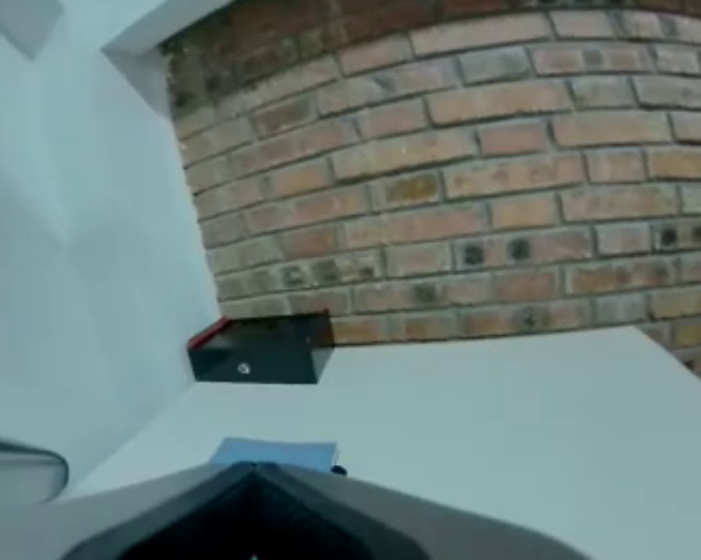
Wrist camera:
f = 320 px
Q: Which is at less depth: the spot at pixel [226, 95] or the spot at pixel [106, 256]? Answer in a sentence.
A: That would be the spot at pixel [106, 256].
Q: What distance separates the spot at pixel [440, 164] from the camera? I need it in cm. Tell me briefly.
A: Approximately 53.4 cm.
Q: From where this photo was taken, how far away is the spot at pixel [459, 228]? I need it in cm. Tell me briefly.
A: Estimated at 55.1 cm.
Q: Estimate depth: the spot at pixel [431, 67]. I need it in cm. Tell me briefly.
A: 49.9 cm, roughly.
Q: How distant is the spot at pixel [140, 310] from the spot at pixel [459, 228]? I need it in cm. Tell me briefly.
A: Just about 55.8 cm.
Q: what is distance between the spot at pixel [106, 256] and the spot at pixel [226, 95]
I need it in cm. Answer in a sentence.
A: They're about 38.1 cm apart.
